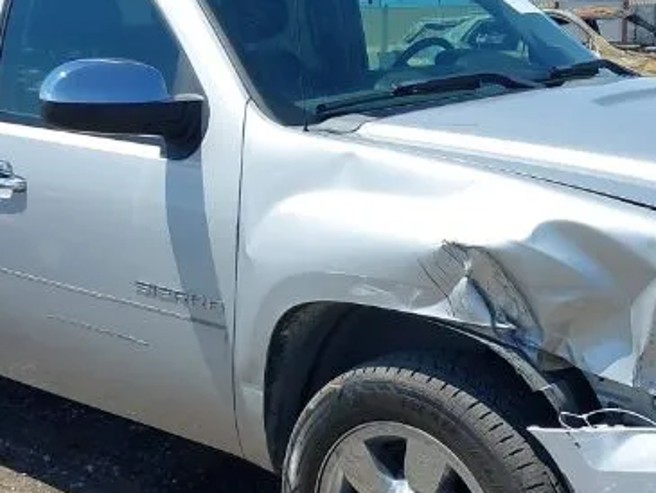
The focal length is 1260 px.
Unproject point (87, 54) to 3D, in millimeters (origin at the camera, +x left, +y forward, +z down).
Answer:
(743, 3909, -590)

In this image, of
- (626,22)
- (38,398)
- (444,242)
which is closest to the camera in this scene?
(444,242)

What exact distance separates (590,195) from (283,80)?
1109 mm

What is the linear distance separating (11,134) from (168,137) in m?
0.74

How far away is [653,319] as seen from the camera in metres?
2.57

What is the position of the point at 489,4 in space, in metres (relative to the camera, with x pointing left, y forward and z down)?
(-0.56, 4.39, -0.84)

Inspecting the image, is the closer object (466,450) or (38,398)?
(466,450)

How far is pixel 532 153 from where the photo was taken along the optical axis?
3.01 meters

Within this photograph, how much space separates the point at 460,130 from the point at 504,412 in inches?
30.9

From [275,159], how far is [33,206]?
98cm

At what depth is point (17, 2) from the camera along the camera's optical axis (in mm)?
4136

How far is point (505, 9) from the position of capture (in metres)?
4.41

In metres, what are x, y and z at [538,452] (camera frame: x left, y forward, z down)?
(-0.46, 2.78, 0.45)

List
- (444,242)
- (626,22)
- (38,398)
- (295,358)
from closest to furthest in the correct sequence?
(444,242) < (295,358) < (38,398) < (626,22)

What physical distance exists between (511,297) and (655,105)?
3.79 feet

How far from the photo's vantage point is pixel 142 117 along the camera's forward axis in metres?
3.31

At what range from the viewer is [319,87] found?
11.7 ft

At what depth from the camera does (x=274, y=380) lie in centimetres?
339

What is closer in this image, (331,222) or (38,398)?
(331,222)

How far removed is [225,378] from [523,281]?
1081 millimetres

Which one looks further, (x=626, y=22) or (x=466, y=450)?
(x=626, y=22)

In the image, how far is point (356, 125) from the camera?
11.0 ft

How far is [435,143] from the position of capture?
10.3 feet
